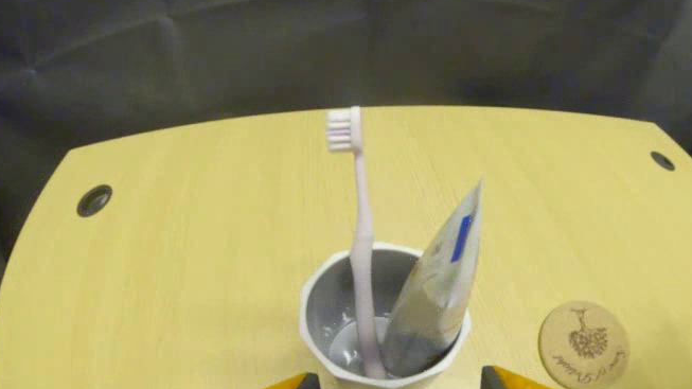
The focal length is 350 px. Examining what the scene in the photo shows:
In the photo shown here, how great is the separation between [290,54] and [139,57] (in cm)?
26.8

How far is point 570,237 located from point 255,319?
316mm

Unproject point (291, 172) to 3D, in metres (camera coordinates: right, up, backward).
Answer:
(-0.061, 0.029, -0.378)

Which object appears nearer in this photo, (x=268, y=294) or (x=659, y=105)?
(x=268, y=294)

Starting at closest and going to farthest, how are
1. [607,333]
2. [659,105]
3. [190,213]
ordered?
[607,333] < [190,213] < [659,105]

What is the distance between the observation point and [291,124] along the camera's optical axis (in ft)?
1.504

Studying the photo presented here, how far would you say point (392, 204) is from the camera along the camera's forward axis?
337 millimetres

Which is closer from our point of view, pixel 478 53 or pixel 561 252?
pixel 561 252

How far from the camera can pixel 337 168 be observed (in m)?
0.382

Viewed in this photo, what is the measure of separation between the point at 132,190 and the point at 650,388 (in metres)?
0.611

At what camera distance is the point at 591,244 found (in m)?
0.285

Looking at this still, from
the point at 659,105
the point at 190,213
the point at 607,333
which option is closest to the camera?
the point at 607,333

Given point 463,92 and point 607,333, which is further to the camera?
point 463,92

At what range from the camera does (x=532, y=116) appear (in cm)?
48.3

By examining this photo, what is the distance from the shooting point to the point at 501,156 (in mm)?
399

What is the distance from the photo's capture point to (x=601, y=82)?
1.617 ft

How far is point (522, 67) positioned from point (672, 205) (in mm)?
366

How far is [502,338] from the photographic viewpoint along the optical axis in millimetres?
220

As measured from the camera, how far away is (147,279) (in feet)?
0.904

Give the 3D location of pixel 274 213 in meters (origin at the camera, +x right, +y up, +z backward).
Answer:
(-0.071, -0.021, -0.332)

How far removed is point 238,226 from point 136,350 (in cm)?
16.8

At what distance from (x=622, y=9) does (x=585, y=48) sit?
129 mm

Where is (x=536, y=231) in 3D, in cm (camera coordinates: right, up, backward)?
(19.2, -4.0, -30.2)
